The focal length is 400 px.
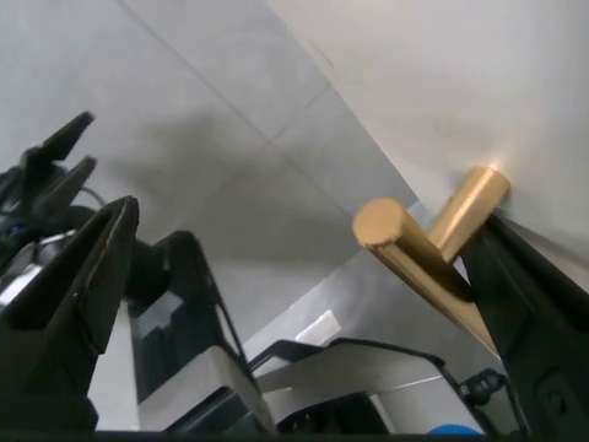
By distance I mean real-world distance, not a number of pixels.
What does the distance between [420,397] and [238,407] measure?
0.897ft

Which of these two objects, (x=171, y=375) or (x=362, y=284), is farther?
(x=362, y=284)

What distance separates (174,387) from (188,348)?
0.145 feet

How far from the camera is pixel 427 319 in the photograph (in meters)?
0.74

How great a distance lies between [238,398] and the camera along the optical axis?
0.39 m

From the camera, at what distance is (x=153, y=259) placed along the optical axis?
522 millimetres

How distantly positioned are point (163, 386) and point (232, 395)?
102 mm

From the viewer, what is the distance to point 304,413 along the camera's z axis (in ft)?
1.97

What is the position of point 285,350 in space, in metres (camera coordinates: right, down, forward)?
(-0.017, 0.224, 0.684)

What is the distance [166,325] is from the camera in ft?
1.59

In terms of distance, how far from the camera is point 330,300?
0.88 meters

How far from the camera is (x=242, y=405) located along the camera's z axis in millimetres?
392

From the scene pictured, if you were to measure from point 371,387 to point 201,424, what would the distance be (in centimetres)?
27.3

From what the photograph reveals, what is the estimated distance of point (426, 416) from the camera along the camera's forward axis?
20.76 inches

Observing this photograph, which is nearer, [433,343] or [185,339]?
[185,339]

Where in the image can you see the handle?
(437, 227)

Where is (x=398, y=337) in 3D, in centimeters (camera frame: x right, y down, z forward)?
(19.0, 21.5, 74.9)

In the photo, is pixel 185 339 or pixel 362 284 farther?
pixel 362 284
